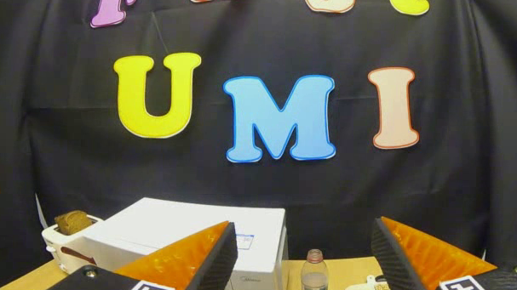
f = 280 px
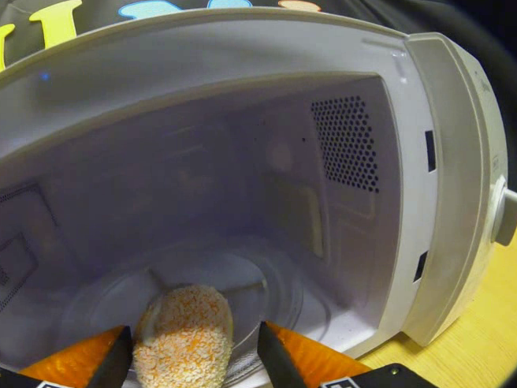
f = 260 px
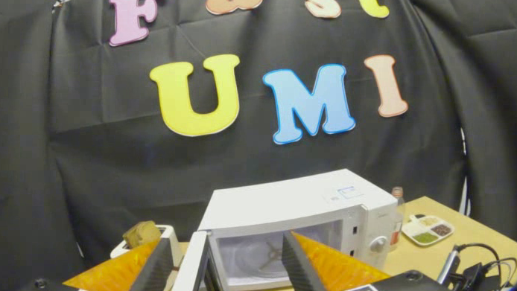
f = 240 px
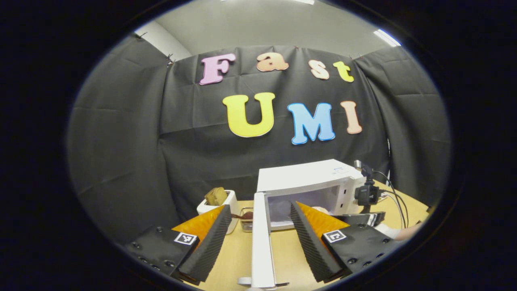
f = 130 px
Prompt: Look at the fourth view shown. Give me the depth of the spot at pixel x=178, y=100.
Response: The camera is 759 mm from the spot at pixel x=178, y=100.

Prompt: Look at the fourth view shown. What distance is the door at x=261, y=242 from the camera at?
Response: Maybe 175 mm.

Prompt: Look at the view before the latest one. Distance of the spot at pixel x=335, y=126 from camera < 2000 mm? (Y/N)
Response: Y

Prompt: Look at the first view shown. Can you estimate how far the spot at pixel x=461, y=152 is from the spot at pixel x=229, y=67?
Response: About 890 mm apart.

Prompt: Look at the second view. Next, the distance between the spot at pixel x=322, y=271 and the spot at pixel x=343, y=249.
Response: ~44 mm

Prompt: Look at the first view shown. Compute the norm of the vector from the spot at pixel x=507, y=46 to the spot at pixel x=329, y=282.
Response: 1023 mm or so.

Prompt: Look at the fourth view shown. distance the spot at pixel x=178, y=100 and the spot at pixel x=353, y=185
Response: They're about 1157 mm apart.

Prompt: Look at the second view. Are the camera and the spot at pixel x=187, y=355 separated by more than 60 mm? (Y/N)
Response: Y

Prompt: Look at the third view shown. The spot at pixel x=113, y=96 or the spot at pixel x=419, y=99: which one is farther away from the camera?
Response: The spot at pixel x=419, y=99.

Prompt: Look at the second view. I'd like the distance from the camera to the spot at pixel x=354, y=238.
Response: The depth is 161 mm.

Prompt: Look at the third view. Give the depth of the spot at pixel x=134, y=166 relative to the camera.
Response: About 800 mm.

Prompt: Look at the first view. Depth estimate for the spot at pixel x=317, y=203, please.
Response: Around 876 mm.

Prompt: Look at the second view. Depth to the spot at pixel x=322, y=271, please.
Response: About 205 mm from the camera.

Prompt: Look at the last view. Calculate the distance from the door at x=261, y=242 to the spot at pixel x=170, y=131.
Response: Roughly 885 mm.

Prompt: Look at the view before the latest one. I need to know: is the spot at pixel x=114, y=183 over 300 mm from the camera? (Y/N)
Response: Y

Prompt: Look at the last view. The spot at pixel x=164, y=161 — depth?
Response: I'd estimate 710 mm.

